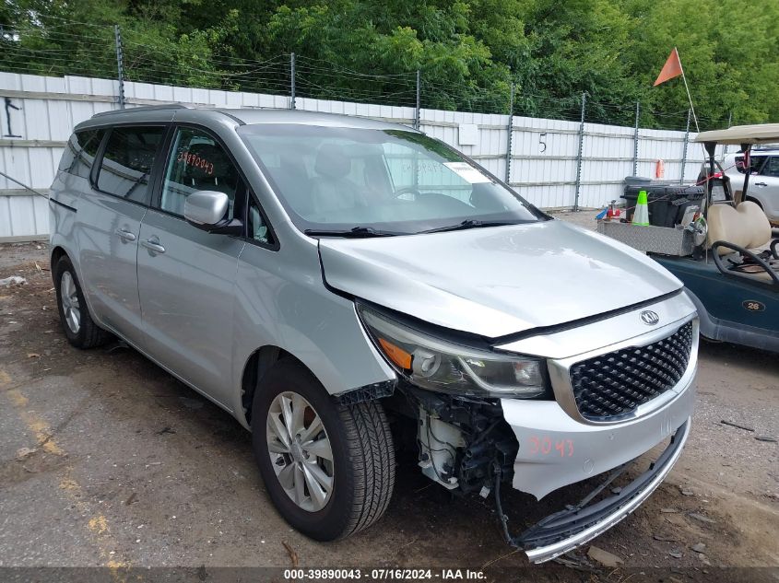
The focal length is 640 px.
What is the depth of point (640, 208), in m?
6.062
